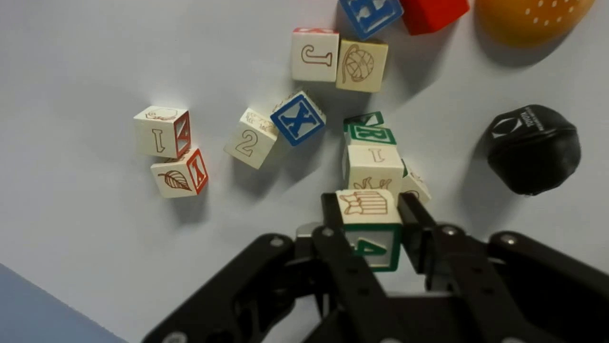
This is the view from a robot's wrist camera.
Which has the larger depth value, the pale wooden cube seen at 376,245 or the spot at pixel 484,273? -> the pale wooden cube seen at 376,245
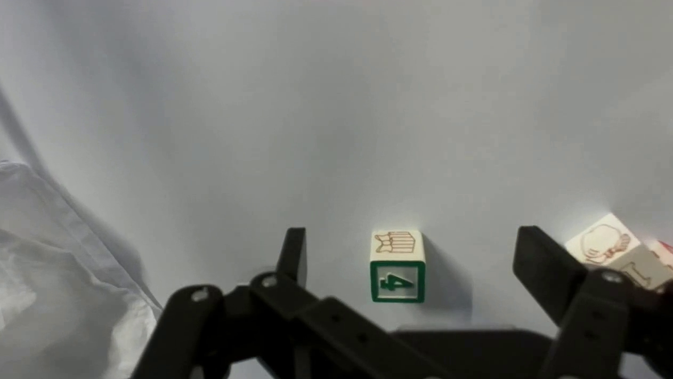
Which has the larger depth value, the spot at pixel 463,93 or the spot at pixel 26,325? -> the spot at pixel 26,325
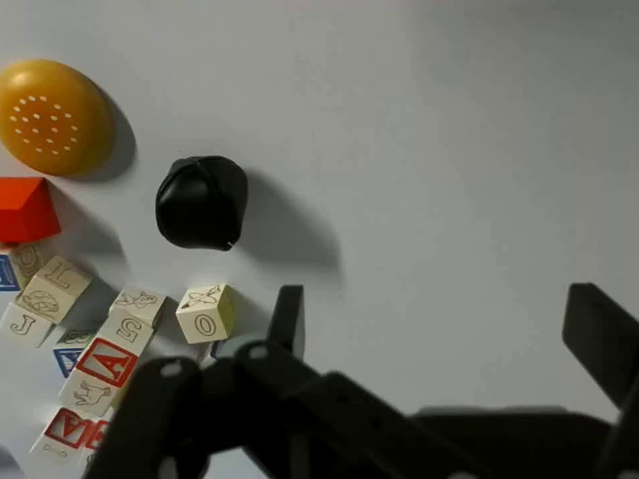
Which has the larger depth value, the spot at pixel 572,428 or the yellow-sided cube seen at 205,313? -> the yellow-sided cube seen at 205,313
